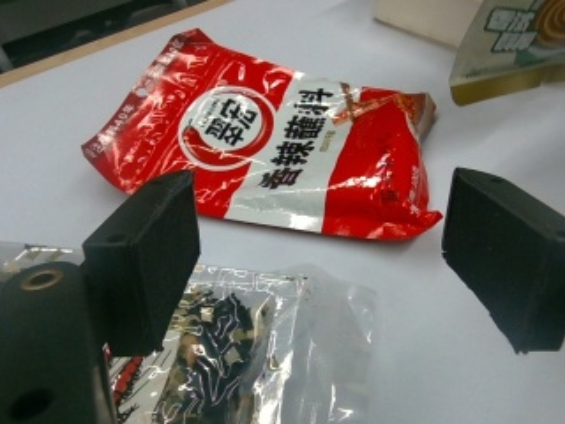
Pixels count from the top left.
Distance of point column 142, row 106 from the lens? Approximately 269 millimeters.
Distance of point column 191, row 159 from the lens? Approximately 254 millimeters.
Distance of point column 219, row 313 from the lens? Approximately 179 millimeters.
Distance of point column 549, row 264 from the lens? Approximately 71 millimeters.
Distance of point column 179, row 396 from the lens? Approximately 153 millimeters.
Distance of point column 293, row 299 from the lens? Approximately 183 millimeters.
